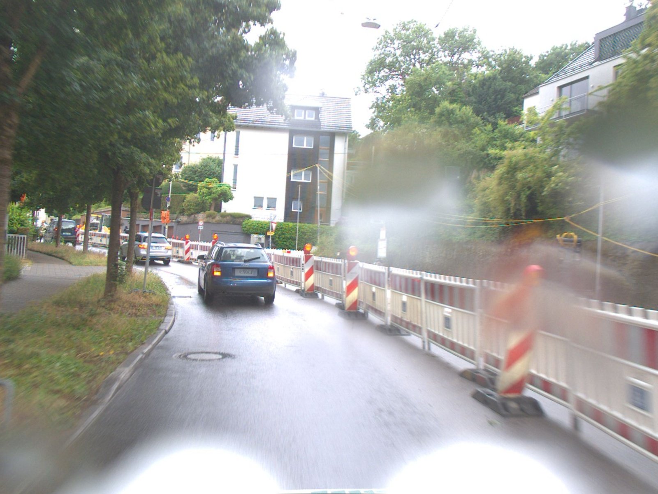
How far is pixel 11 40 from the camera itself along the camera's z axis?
6392mm

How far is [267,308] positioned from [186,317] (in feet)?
8.16

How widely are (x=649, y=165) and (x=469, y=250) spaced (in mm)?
10820

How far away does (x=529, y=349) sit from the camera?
6230 mm

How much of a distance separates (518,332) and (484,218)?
2148 centimetres

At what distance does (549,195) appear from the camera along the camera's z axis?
2186 centimetres

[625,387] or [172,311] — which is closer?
[625,387]

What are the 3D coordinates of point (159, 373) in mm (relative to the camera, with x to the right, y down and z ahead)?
(-1878, 1342, 7374)

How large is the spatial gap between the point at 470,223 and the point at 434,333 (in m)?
18.5

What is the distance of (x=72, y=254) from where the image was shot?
107 ft

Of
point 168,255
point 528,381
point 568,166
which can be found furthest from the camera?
point 168,255

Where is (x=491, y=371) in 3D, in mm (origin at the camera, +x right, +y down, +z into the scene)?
(1621, 1187, 6633)

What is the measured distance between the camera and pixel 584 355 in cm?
554

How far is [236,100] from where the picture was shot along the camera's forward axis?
1363 cm

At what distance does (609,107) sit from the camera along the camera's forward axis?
18.2 metres

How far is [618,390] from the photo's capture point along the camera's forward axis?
16.5 ft

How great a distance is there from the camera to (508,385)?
6.30 m

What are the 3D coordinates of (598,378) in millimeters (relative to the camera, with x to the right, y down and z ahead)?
(2177, 1007, 5368)

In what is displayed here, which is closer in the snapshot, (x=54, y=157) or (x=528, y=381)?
(x=528, y=381)

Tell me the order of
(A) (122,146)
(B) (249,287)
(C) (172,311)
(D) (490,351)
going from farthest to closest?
1. (B) (249,287)
2. (C) (172,311)
3. (A) (122,146)
4. (D) (490,351)

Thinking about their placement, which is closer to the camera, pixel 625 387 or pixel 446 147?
pixel 625 387

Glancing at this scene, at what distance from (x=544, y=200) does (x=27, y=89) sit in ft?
61.7

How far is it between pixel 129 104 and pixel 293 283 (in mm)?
10629
